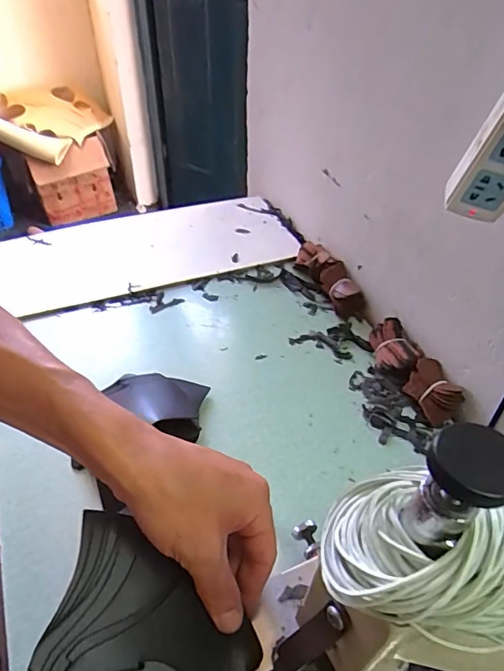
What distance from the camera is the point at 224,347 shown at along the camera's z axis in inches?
27.79

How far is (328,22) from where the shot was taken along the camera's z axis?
31.94 inches

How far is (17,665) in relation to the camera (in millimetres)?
367

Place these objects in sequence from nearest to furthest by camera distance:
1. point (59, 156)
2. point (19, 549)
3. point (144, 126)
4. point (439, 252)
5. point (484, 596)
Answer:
point (484, 596), point (19, 549), point (439, 252), point (59, 156), point (144, 126)

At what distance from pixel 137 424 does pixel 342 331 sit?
517mm

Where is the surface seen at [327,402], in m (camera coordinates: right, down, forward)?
(0.097, 0.092, 0.637)

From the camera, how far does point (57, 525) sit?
1.556 ft

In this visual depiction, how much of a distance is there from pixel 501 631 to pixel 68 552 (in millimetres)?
432

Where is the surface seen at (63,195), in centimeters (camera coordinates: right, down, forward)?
(-95.2, -67.4, 254.4)

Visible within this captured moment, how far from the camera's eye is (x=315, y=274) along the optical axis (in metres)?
0.829

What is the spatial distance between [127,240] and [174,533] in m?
0.740

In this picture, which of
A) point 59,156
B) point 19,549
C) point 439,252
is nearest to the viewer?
point 19,549

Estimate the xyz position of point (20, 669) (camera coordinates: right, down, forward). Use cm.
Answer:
(-20.0, 28.8, 36.5)

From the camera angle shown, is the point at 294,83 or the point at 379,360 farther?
the point at 294,83

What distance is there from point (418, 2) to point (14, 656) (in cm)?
86.5

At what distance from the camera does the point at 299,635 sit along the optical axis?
194mm

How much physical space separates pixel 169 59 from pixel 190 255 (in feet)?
5.795

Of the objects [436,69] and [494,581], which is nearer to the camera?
[494,581]

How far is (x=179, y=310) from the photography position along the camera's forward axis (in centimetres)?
76.7

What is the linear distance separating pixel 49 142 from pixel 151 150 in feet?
1.585

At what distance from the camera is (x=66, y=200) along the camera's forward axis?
258.2 centimetres

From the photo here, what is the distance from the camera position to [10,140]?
233.9cm

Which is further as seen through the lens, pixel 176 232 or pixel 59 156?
pixel 59 156
